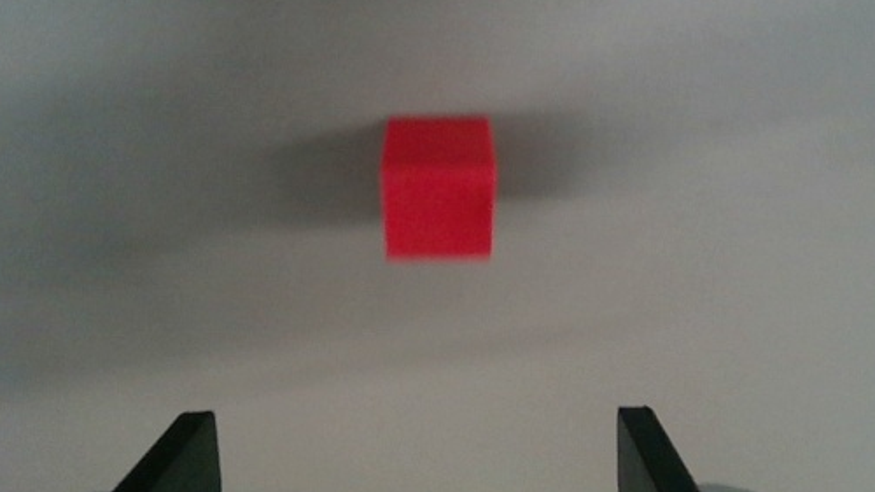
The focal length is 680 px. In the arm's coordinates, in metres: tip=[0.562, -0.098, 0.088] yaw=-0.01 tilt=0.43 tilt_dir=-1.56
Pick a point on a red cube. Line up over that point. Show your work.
Red cube: pixel (438, 161)
Spot straight below the gripper: (426, 248)
Offset right in the image ≈ 0.005 m
Offset up in the image ≈ 0.028 m
Image right, in the arm's axes = (cos(yaw), sin(yaw)) = (cos(-0.01), sin(-0.01)) = (1.000, -0.010)
Image up, in the arm's axes = (-sin(yaw), cos(yaw)) = (0.010, 1.000)
Move = offset right * image right + offset up * image up = 0.005 * (1.000, -0.010) + 0.028 * (0.010, 1.000) = (0.005, 0.028) m
Target = tip + move = (0.562, -0.098) + (0.005, 0.028) = (0.567, -0.070) m
Distance to move = sqrt(0.005^2 + 0.028^2) = 0.028 m
Already lined up (within 0.02 m)? 0.028 >= 0.02, so no
